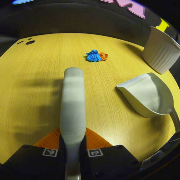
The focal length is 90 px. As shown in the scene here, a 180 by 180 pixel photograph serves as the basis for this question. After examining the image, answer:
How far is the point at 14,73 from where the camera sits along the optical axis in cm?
17.6

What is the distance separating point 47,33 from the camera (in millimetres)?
370

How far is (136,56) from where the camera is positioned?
36.9 cm

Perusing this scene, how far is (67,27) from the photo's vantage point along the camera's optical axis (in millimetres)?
368

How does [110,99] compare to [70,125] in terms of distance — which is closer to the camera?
[70,125]

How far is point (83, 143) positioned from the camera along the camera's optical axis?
0.087 meters

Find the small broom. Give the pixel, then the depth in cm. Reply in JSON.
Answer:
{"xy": [72, 99], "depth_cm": 11.4}

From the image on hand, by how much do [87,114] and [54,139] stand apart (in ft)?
0.304

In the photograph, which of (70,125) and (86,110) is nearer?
(70,125)

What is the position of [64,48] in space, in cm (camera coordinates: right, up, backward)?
(-9.0, 18.6, -28.1)

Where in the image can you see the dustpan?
[148,95]

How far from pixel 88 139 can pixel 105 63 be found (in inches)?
10.03

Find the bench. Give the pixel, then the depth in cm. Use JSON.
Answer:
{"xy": [14, 99], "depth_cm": 14.0}

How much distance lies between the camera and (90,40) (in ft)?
1.184

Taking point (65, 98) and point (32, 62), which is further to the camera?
point (32, 62)

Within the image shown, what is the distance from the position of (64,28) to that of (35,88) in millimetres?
476

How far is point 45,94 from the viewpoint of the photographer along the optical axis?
6.63 inches

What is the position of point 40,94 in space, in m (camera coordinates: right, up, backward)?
(-0.111, -0.011, -0.166)

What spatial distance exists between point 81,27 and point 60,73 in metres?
0.430

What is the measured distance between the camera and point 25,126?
11.8cm
